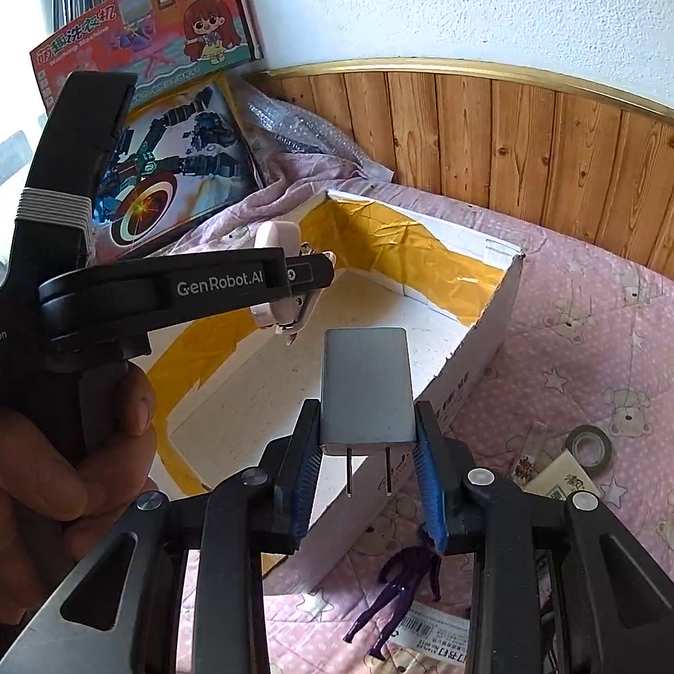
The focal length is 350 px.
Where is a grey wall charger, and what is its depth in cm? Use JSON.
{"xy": [367, 383], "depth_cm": 11.5}
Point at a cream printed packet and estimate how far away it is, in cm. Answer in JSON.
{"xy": [555, 480], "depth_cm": 21.9}
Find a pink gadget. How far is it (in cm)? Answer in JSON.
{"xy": [275, 237], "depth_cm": 17.5}
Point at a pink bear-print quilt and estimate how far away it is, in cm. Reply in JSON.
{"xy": [653, 343], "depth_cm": 30.9}
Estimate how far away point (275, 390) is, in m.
0.346
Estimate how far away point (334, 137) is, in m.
0.602
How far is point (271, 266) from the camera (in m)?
0.117
